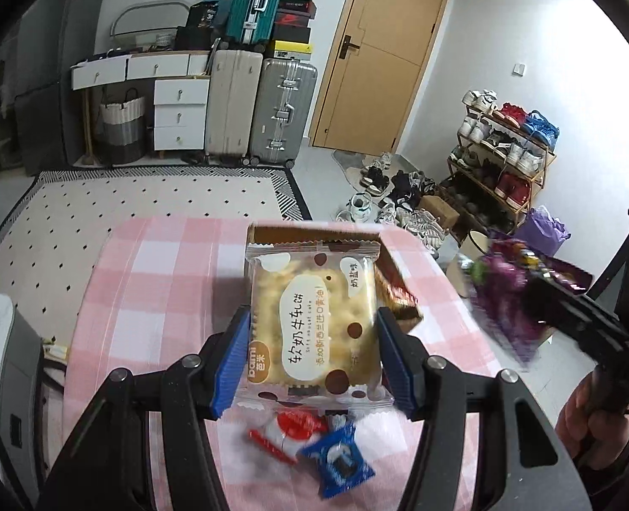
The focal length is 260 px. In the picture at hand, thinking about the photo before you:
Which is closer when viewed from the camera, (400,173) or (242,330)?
(242,330)

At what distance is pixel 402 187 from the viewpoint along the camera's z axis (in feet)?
7.133

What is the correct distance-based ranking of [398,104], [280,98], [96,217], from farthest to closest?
[398,104]
[280,98]
[96,217]

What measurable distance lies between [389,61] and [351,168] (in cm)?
130.9

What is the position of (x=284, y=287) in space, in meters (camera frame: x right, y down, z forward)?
(-0.015, 0.016, 0.128)

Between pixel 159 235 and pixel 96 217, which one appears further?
pixel 96 217

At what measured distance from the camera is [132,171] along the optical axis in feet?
5.418

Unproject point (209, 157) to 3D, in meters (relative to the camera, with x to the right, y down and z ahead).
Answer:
(-0.886, -0.814, 1.963)

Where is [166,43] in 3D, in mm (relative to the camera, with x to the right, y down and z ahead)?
(-1156, -1614, 1257)

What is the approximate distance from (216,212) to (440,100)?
98.07 inches

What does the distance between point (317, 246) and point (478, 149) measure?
2400 mm

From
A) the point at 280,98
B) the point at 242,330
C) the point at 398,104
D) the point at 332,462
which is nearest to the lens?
the point at 242,330

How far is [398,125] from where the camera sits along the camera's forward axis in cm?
271.9

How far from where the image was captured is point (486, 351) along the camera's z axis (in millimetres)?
486

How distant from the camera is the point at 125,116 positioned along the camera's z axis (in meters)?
1.402

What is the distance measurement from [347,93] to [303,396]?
2851mm

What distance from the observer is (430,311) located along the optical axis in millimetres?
551

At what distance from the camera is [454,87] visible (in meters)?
1.974

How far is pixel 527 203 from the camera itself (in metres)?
1.422

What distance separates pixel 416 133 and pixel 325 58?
1337 mm

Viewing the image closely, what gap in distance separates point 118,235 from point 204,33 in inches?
71.34

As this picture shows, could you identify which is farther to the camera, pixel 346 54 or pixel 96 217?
pixel 346 54

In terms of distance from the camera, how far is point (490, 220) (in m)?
1.702
